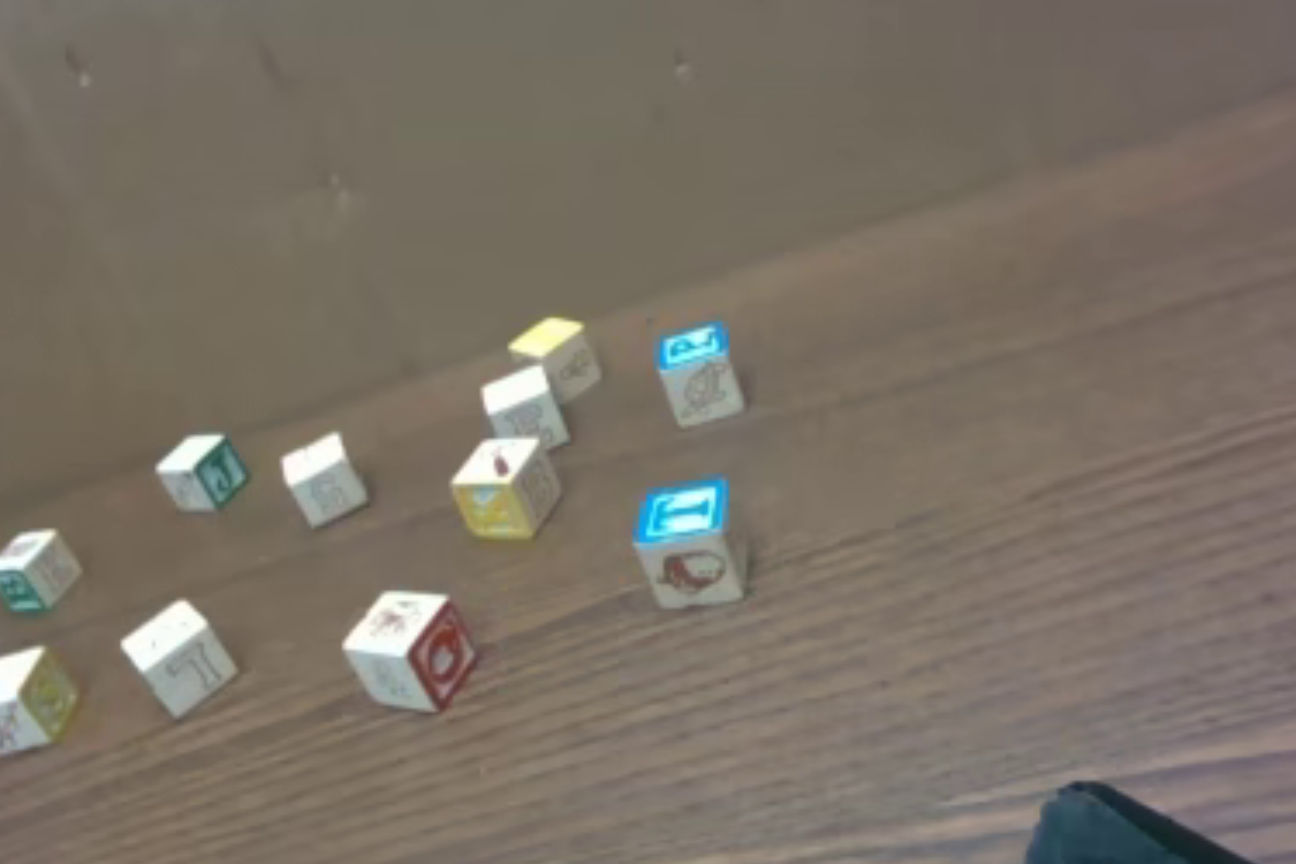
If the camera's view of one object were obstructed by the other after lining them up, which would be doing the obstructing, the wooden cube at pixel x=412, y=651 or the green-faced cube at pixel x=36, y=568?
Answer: the wooden cube
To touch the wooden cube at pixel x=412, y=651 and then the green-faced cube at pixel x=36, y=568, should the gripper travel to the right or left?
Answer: left
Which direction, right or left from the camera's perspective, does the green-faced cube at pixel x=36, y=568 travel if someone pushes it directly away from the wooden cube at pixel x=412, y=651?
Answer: left
